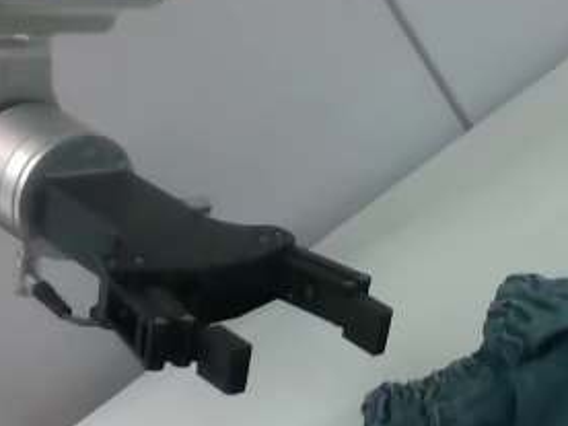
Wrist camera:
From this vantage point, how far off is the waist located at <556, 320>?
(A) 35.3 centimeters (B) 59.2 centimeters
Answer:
B
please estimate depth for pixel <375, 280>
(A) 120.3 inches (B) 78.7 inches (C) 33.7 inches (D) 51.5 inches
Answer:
C
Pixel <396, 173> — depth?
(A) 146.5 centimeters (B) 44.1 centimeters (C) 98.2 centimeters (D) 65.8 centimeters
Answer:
C
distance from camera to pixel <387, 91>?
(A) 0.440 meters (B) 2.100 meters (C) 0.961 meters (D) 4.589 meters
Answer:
C
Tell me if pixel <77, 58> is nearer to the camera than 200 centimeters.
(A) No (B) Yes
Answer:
B
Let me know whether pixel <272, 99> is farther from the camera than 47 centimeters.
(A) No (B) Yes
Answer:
B
